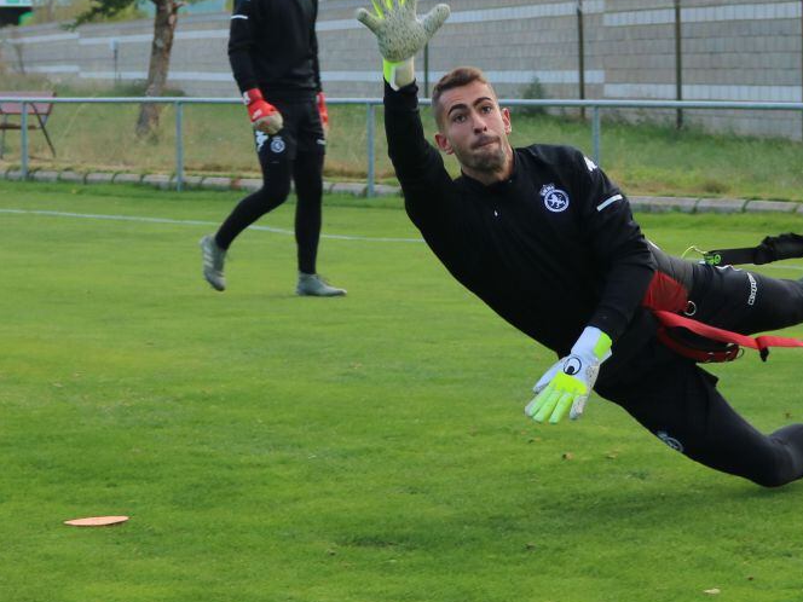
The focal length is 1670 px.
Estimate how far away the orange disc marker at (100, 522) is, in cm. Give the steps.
Edges: (64, 522), (128, 519)
Actual size parallel to the image plane ≈ 22.1 cm
Size in pixels = √((128 − 64)² + (522 − 519)²) = 64 px
Distance from the camera = focal length × actual size / size in pixels = 1670 × 22.1 / 64 = 576.7 cm
